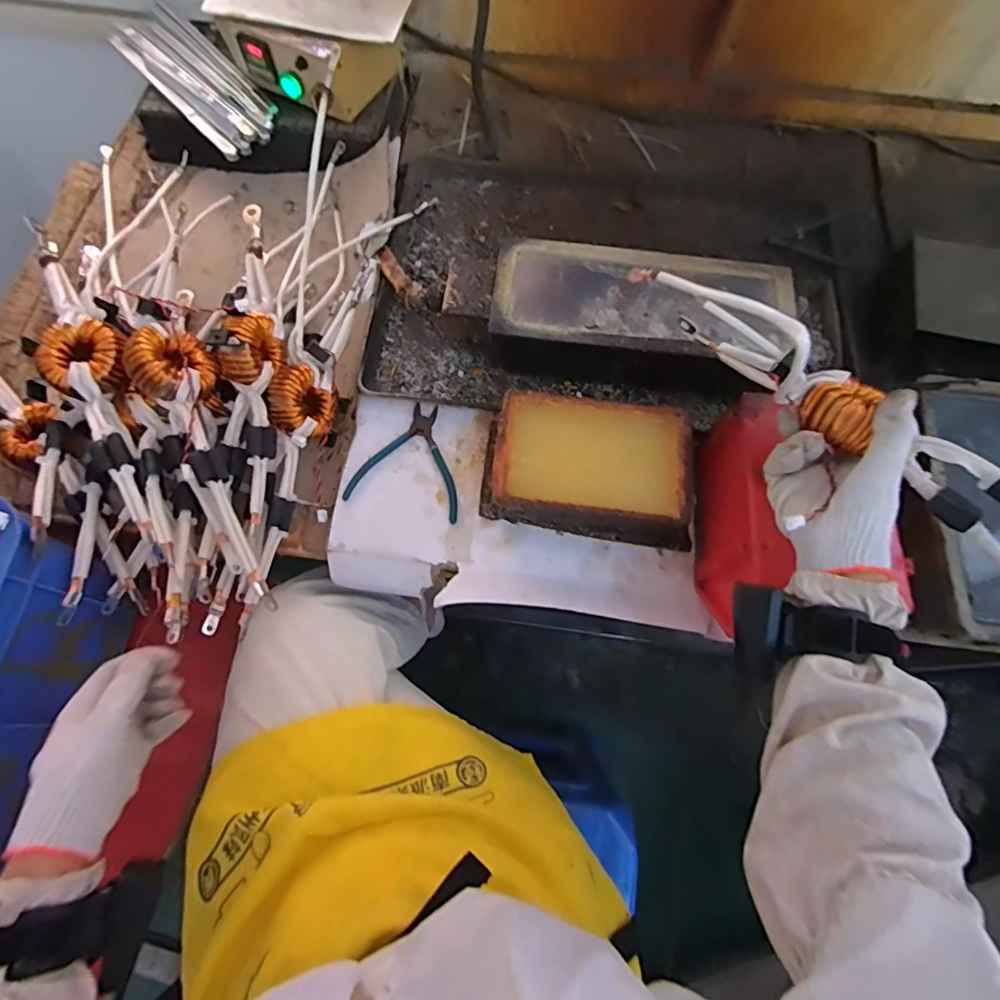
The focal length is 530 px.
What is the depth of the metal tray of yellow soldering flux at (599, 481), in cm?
57.6
